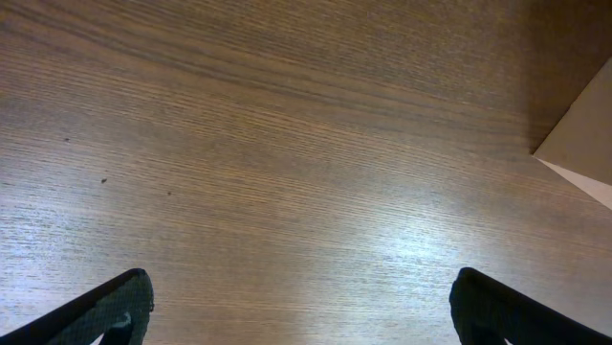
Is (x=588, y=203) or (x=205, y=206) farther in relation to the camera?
(x=588, y=203)

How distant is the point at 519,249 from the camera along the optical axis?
0.292 meters

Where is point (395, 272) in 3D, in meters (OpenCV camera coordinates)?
(0.079, 0.088, 0.276)

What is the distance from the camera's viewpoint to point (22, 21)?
0.543ft

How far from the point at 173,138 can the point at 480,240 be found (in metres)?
0.269

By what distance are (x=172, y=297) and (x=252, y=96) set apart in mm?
171

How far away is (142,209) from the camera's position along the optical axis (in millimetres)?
215

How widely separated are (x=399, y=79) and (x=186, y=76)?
13.8 centimetres

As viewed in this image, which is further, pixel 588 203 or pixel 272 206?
pixel 588 203

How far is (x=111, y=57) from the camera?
0.178 metres

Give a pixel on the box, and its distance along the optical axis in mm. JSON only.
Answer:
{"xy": [584, 144], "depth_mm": 224}

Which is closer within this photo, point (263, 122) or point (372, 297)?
point (263, 122)

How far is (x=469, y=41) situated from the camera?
0.211m

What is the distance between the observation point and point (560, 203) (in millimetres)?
280

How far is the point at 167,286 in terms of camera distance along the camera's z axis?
24.1cm

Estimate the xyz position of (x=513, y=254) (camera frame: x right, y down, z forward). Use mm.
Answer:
(196, 77, 293)

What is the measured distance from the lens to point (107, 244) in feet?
0.722

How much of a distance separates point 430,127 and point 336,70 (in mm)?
84
